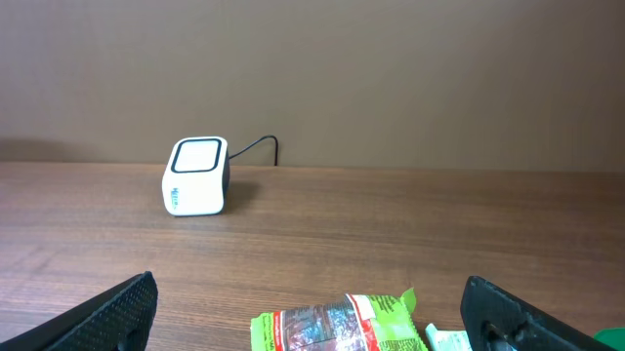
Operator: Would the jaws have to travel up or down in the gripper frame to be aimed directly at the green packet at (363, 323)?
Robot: down
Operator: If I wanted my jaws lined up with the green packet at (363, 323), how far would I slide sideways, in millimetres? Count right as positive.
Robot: 41
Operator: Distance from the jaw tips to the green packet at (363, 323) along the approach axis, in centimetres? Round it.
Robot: 10
